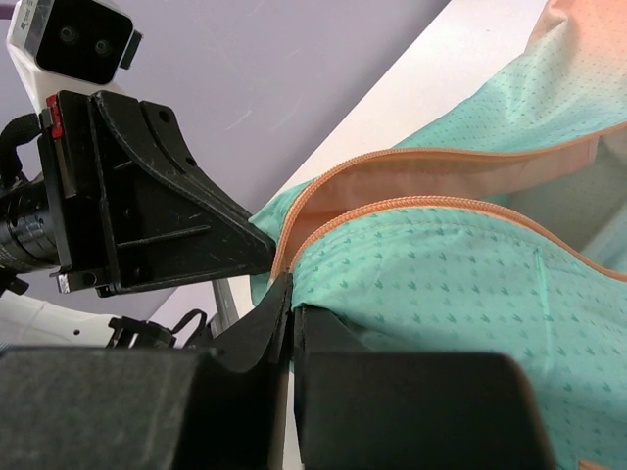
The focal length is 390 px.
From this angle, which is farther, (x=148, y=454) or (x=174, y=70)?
(x=174, y=70)

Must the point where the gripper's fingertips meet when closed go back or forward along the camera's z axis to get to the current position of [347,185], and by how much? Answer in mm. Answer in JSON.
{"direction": "forward", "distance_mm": 30}

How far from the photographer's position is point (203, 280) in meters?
0.186

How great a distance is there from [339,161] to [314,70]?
0.647 feet

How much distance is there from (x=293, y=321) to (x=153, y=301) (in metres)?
0.782

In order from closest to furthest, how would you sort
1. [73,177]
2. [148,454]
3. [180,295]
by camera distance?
[148,454]
[73,177]
[180,295]

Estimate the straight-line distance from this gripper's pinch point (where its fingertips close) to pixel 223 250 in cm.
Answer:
4.9

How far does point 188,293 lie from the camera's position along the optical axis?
76.0 centimetres

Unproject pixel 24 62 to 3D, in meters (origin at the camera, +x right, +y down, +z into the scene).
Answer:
(-0.142, -0.088, 0.187)

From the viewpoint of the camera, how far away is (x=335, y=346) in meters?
0.081

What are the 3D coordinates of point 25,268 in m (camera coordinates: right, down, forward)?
(-0.186, 0.018, 0.245)

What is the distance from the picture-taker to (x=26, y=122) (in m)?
0.203

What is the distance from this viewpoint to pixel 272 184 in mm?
778

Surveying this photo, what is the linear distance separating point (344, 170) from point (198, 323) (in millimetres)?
543

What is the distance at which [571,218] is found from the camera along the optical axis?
0.951 feet

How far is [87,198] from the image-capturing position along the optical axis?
18.1 cm

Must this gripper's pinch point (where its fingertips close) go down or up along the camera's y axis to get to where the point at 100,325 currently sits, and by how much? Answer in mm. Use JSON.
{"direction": "down", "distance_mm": 86}

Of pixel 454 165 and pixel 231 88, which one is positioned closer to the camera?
pixel 454 165

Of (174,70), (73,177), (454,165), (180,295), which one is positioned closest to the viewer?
(73,177)

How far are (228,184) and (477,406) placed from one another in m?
0.752

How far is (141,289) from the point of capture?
19.1 cm

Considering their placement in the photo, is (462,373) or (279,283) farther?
(279,283)

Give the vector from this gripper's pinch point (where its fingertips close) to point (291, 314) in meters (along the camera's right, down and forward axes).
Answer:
(0.000, 0.004, -0.044)

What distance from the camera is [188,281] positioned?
188 millimetres

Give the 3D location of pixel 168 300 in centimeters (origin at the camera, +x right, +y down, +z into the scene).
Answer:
(-30.9, 12.5, 81.1)

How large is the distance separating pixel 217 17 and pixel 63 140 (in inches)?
21.75

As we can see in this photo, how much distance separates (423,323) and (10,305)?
49.6 cm
